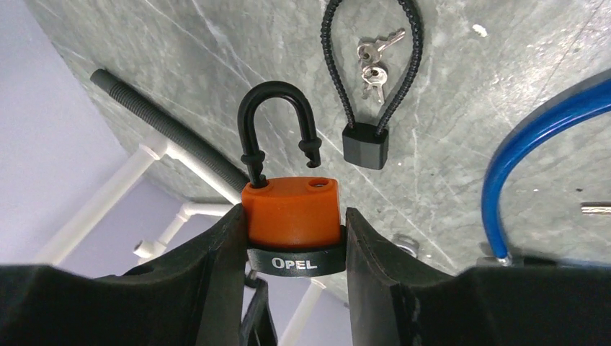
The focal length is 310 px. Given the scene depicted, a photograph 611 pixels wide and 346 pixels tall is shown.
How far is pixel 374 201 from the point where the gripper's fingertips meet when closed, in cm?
20.1

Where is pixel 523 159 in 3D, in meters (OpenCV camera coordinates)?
(0.135, -0.008, 0.197)

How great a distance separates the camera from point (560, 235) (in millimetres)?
235

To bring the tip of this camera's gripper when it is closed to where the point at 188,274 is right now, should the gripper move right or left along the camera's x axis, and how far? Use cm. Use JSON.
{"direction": "left", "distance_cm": 2.1}

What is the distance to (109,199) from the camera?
39.8cm

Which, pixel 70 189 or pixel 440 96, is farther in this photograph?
pixel 70 189

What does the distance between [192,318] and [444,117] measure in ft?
0.611

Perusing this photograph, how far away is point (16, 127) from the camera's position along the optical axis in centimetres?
46.1

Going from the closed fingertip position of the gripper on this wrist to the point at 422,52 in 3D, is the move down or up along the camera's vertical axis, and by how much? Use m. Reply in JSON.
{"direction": "up", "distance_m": 0.083}

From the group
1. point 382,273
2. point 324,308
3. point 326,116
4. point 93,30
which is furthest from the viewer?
point 324,308

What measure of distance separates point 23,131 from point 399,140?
561mm

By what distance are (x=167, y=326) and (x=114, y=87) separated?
431mm

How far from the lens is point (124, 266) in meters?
0.829

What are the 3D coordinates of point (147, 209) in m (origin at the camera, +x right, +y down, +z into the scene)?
(-0.471, 0.109, 0.896)

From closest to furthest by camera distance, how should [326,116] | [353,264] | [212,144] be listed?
1. [353,264]
2. [326,116]
3. [212,144]

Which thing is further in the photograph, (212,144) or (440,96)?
(212,144)

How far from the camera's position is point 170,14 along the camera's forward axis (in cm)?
25.5

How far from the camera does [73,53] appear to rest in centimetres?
41.9

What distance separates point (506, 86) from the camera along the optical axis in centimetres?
16.5

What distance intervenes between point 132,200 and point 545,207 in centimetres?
96.0

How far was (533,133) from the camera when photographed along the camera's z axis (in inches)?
6.69

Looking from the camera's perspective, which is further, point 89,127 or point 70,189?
point 70,189

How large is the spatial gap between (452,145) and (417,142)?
2.5cm

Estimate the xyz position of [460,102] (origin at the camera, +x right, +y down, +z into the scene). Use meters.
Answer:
(0.090, -0.041, 0.187)

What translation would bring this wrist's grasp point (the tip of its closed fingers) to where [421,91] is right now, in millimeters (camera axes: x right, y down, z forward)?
(74, -69, 45)

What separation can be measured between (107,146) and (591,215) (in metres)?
0.793

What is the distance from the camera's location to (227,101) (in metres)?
0.320
